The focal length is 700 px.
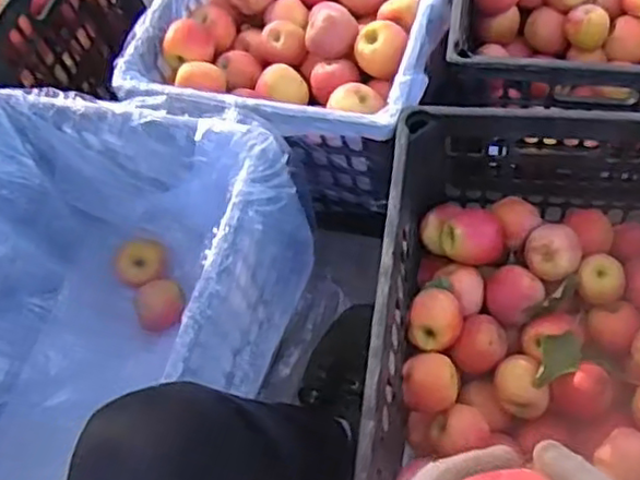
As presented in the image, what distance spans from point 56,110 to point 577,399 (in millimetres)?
667

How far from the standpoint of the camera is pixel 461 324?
77.5 cm

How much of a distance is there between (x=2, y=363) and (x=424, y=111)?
1.776 feet

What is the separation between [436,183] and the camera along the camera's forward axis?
0.851 metres

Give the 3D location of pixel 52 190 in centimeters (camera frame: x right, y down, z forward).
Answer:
(-32.3, -6.5, 89.7)

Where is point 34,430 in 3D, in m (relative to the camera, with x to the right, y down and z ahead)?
(-0.313, 0.209, 0.836)

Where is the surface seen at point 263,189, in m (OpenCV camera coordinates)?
(-0.055, -0.056, 0.742)

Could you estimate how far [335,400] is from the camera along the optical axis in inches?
31.76

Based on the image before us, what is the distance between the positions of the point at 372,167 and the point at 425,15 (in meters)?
0.191

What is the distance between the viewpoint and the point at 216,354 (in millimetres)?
735

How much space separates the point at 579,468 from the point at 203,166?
57.6 centimetres

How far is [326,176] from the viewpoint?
898 millimetres

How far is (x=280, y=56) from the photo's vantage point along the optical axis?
88.2 cm

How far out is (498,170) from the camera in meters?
0.810

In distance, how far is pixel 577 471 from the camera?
1.021 feet

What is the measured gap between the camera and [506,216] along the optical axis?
0.812 m
